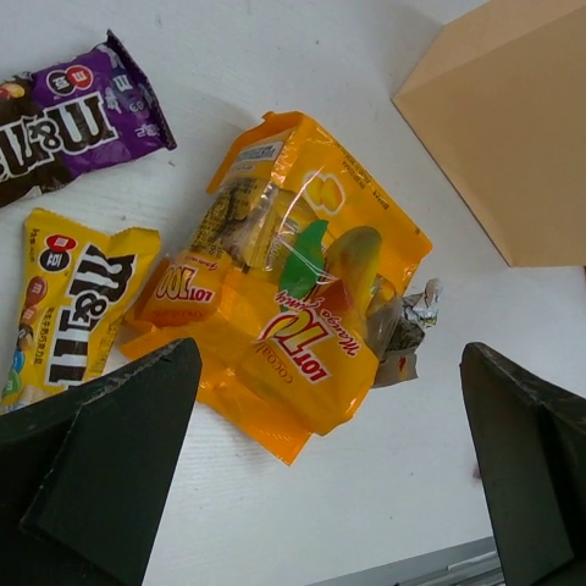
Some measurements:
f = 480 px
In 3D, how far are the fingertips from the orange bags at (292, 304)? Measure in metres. 0.097 m
